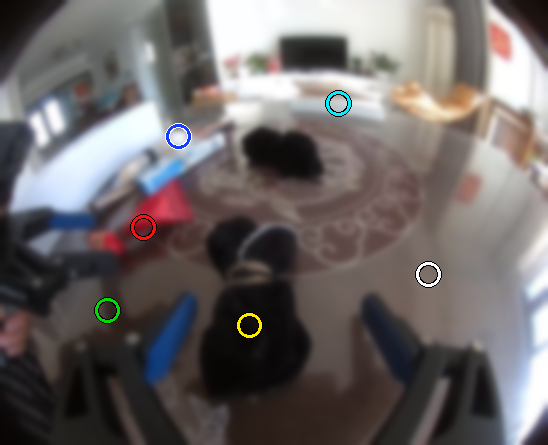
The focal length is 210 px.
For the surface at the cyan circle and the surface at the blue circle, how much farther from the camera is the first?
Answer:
The surface at the cyan circle is more remote from the camera than the surface at the blue circle by 3.9 inches.
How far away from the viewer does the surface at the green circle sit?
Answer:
The depth of the surface at the green circle is 5.1 inches.
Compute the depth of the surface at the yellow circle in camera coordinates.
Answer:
The surface at the yellow circle has a depth from the camera of 3.2 inches.
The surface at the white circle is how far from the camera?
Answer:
The range from the camera to the surface at the white circle is 5.1 inches.
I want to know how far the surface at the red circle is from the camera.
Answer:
Relative to the camera, the surface at the red circle sits at a depth of 6.2 inches.
